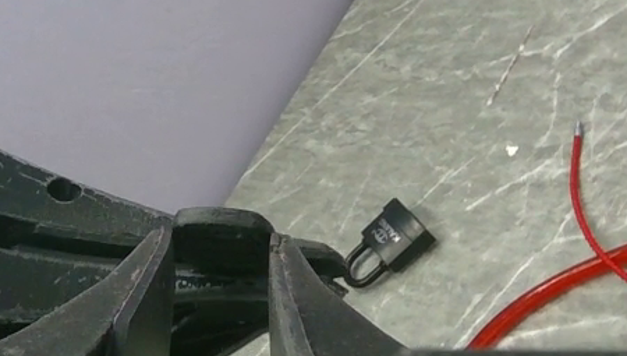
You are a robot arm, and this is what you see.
Now determine: the spot at pixel (110, 178) or the spot at pixel (172, 263), which is farther from the camera?
The spot at pixel (110, 178)
Now determine: the spot at pixel (347, 204) or the spot at pixel (234, 214), which is farther from the camera?
The spot at pixel (347, 204)
Has the spot at pixel (609, 80) got more than 34 inches of space between it and the camera? Write 1 for yes and 0 for no.
0
What's the range from the camera to the spot at pixel (571, 120)?
Around 22.0 inches
Please report the distance between the lens and the spot at pixel (7, 145).
Around 23.2 inches
